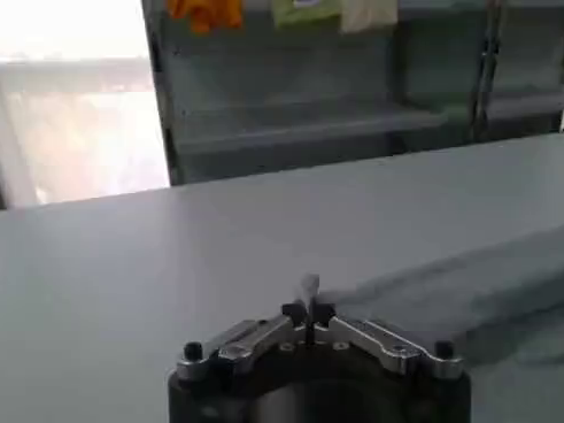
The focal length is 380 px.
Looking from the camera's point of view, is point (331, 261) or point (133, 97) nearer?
point (331, 261)

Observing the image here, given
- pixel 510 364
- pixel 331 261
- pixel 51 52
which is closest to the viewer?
pixel 510 364

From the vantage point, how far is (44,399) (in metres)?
0.222

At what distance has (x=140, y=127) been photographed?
1.559 meters

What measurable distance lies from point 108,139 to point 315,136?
2.961 ft

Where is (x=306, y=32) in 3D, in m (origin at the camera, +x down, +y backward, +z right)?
(-0.662, -1.409, 0.090)

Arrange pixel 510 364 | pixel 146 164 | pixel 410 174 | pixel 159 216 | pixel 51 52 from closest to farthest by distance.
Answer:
1. pixel 510 364
2. pixel 159 216
3. pixel 410 174
4. pixel 51 52
5. pixel 146 164

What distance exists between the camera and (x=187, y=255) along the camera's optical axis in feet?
1.217

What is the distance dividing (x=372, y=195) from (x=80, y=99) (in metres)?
1.390

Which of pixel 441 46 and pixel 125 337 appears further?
pixel 441 46

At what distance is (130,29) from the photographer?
1420 millimetres

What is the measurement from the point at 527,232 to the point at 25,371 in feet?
1.480

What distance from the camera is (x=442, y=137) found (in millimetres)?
1354

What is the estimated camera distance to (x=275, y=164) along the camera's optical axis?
5.043 ft

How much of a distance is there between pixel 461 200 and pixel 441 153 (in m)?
0.214

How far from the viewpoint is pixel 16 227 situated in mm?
442

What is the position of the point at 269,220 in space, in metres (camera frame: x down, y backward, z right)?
(0.010, -0.439, -0.015)

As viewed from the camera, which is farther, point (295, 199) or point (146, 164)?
point (146, 164)

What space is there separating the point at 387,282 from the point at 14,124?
1653mm

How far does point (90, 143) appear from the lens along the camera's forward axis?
1.538 metres

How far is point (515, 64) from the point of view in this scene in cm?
175.9

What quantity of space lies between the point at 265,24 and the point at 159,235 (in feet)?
3.818

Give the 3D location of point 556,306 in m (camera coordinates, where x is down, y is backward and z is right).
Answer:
(0.072, -0.283, 0.208)
